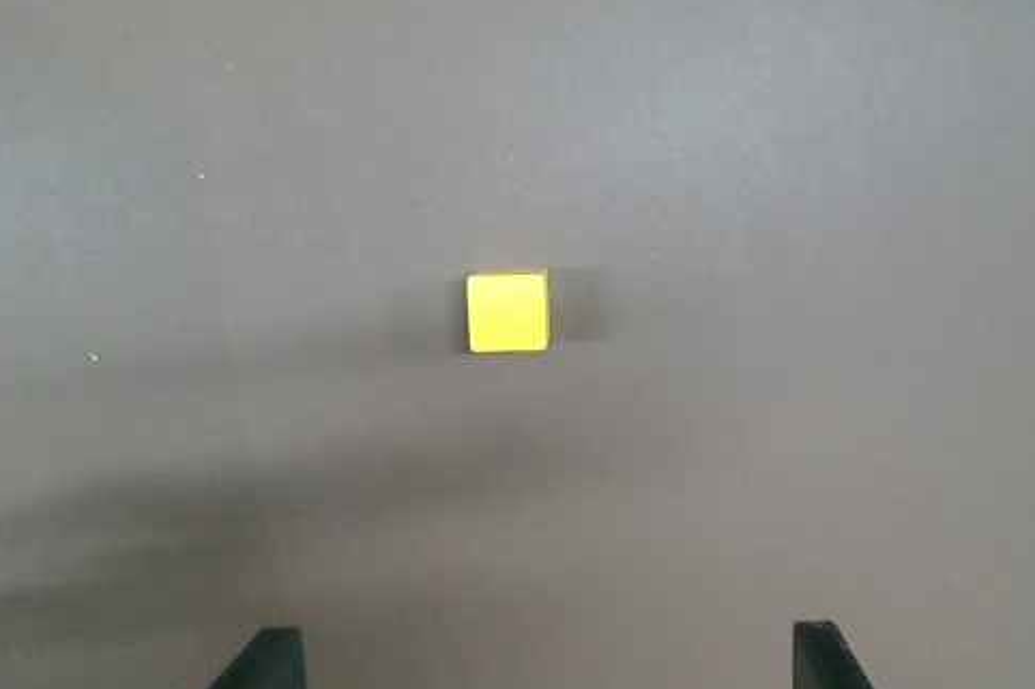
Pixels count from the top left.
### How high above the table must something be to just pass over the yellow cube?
~47 mm.

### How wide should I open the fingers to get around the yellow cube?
~51 mm.

